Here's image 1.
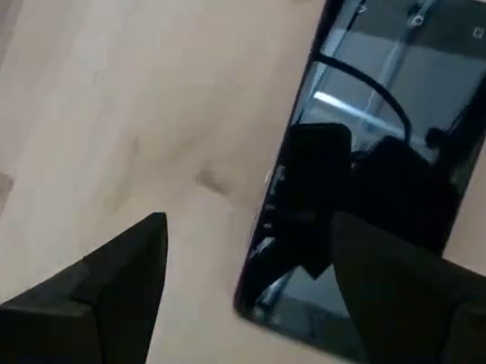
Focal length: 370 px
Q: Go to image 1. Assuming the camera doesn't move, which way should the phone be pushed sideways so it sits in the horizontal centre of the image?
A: Left.
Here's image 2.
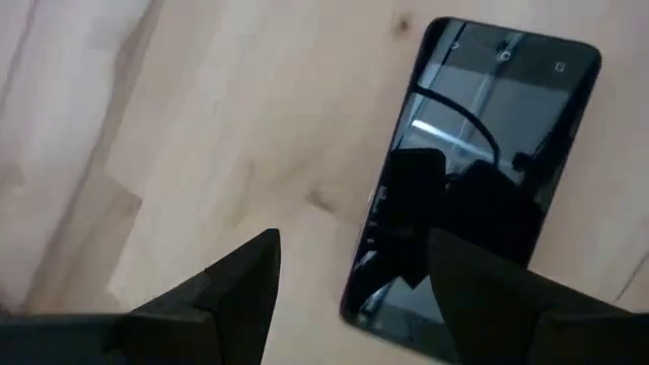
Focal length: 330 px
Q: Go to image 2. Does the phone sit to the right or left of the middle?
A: Right.
